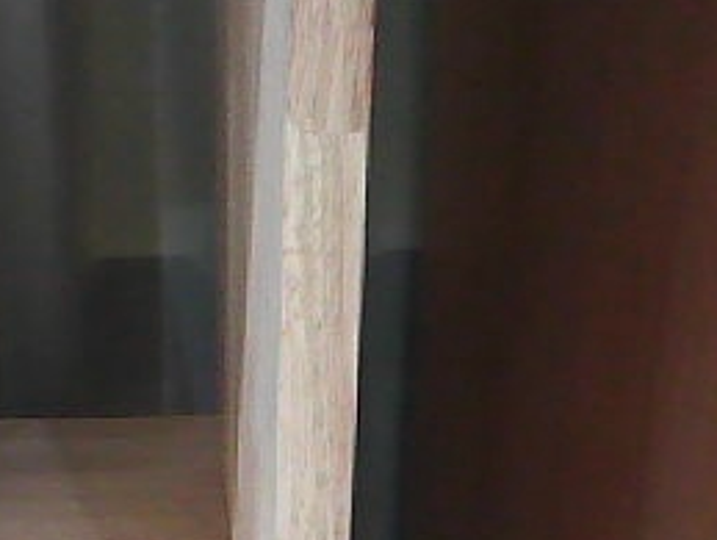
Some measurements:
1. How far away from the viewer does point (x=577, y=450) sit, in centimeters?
57.0 centimeters
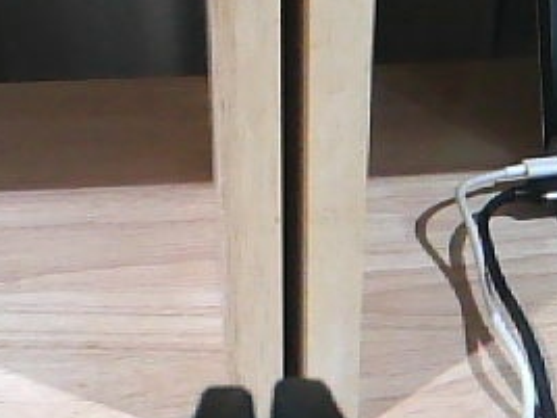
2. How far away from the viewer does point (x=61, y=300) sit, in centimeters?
38.1 centimeters
